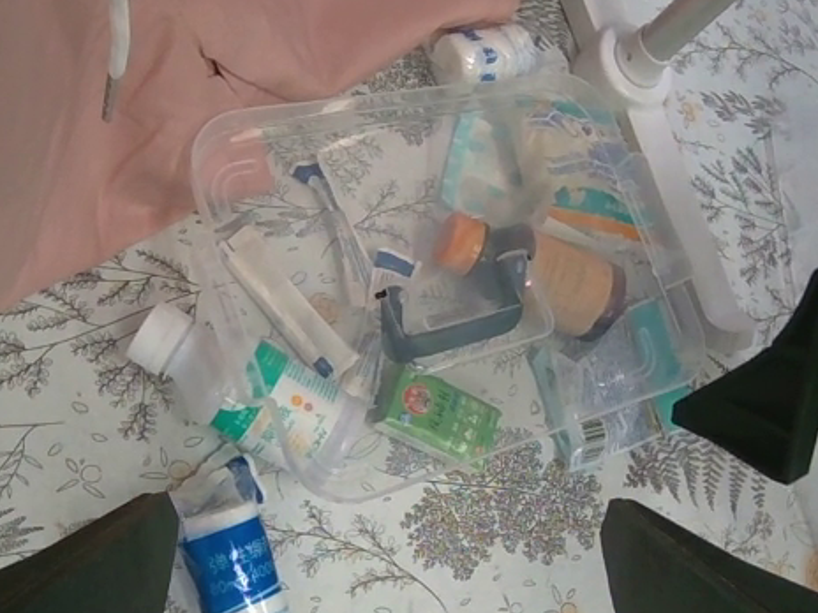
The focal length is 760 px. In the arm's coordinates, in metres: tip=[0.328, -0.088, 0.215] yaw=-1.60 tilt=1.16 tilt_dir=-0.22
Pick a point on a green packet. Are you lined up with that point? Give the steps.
Green packet: at (438, 416)
Spot straight below the gripper: (227, 560)
Offset right in the image ≈ 0.100 m
Offset up in the image ≈ 0.072 m
Image right, in the arm's axes = (cos(yaw), sin(yaw)) = (cos(-1.60), sin(-1.60)) = (-0.029, -1.000)
Image up, in the arm's axes = (-sin(yaw), cos(yaw)) = (1.000, -0.029)
Move = offset right * image right + offset up * image up = 0.100 * (-0.029, -1.000) + 0.072 * (1.000, -0.029) = (0.069, -0.102) m
Goal = tip + move = (0.328, -0.088) + (0.069, -0.102) = (0.397, -0.190) m
Distance to move = sqrt(0.069^2 + (-0.102)^2) = 0.123 m
Lined up (within 0.02 m)? 0.123 >= 0.02, so no
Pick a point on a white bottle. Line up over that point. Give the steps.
White bottle: at (323, 416)
Spot straight below the gripper: (227, 560)
Offset right in the image ≈ 0.035 m
Offset up in the image ≈ 0.060 m
Image right, in the arm's axes = (cos(yaw), sin(yaw)) = (cos(-1.60), sin(-1.60)) = (-0.029, -1.000)
Image up, in the arm's axes = (-sin(yaw), cos(yaw)) = (1.000, -0.029)
Move = offset right * image right + offset up * image up = 0.035 * (-0.029, -1.000) + 0.060 * (1.000, -0.029) = (0.059, -0.037) m
Goal = tip + move = (0.328, -0.088) + (0.059, -0.037) = (0.387, -0.125) m
Distance to move = sqrt(0.059^2 + (-0.037)^2) = 0.070 m
Lined up before the move (within 0.02 m)? 0.070 >= 0.02, so no
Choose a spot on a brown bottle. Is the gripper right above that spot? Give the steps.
Brown bottle: at (582, 282)
Spot straight below the gripper: (227, 560)
Offset right in the image ≈ 0.171 m
Offset up in the image ≈ 0.143 m
Image right, in the arm's axes = (cos(yaw), sin(yaw)) = (cos(-1.60), sin(-1.60)) = (-0.029, -1.000)
Image up, in the arm's axes = (-sin(yaw), cos(yaw)) = (1.000, -0.029)
Move = offset right * image right + offset up * image up = 0.171 * (-0.029, -1.000) + 0.143 * (1.000, -0.029) = (0.138, -0.175) m
Goal = tip + move = (0.328, -0.088) + (0.138, -0.175) = (0.466, -0.263) m
Distance to move = sqrt(0.138^2 + (-0.175)^2) = 0.223 m
Lined up (within 0.02 m)? 0.223 >= 0.02, so no
